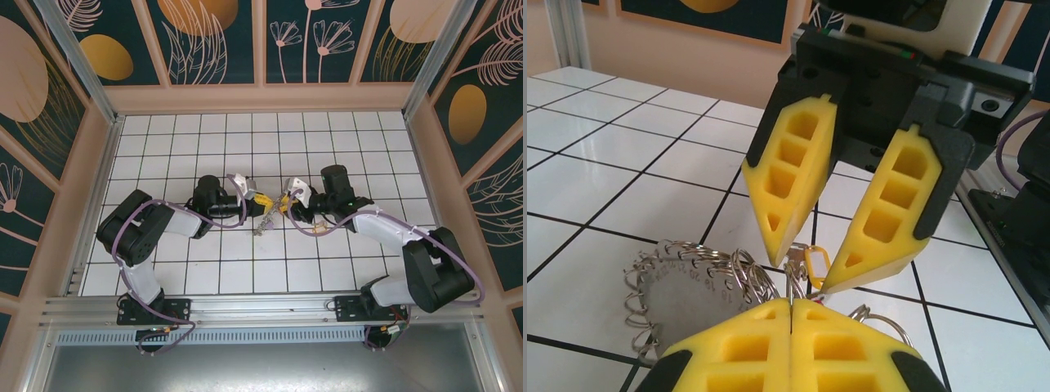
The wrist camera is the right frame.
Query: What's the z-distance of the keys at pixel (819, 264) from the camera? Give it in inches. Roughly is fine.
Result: 11 in
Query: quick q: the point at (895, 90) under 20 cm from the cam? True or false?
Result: true
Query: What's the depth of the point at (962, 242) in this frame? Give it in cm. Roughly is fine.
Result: 36 cm
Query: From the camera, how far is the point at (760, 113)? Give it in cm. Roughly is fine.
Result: 59 cm
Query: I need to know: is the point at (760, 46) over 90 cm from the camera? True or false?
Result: false
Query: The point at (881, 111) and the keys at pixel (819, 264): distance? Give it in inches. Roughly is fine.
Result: 7 in
